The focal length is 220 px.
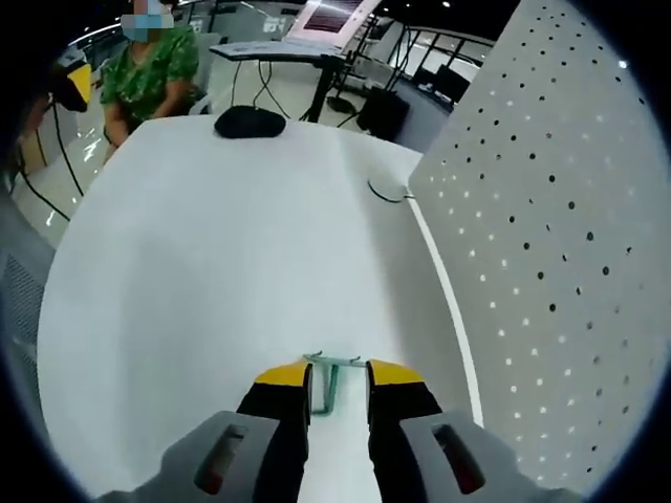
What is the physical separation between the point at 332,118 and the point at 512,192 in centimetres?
260.1

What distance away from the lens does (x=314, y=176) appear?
0.780 ft

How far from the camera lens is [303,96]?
242.5cm

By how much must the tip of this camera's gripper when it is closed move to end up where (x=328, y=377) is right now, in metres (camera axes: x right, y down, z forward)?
(-0.018, 0.023, 0.004)

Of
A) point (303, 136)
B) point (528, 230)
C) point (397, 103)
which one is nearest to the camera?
point (528, 230)

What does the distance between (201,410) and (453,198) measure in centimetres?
27.6

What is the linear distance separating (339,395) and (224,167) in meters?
0.240

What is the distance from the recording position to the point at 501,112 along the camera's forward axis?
12.6 cm

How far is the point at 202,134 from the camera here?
0.224m

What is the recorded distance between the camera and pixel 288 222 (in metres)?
0.191

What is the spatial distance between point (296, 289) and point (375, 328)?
6.7cm

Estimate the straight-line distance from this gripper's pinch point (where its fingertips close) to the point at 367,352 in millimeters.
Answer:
28

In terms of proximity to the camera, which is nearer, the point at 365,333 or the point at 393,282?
the point at 365,333

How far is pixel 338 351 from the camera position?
0.474 ft

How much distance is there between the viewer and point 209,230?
0.524ft

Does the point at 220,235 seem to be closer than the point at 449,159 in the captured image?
Yes

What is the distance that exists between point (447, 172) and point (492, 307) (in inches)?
5.73

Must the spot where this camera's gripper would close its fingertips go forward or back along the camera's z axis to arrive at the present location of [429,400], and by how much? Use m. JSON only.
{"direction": "back", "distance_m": 0.061}

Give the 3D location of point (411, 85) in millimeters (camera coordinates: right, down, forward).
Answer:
(750, -1801, 1680)

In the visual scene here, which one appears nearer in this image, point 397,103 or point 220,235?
point 220,235

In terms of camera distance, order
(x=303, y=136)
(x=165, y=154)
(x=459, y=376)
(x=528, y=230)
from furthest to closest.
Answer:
(x=303, y=136), (x=165, y=154), (x=459, y=376), (x=528, y=230)

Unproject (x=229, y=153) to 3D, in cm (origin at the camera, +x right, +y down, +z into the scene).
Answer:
(-13.0, -12.5, 21.7)

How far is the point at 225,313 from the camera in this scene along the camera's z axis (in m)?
0.132

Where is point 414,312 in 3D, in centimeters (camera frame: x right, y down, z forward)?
(6.6, 4.7, 18.3)

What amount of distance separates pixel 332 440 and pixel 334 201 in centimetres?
21.2

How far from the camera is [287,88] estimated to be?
8.262ft

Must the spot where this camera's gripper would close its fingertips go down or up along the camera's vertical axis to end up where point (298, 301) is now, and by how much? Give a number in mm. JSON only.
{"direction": "up", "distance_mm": 25}
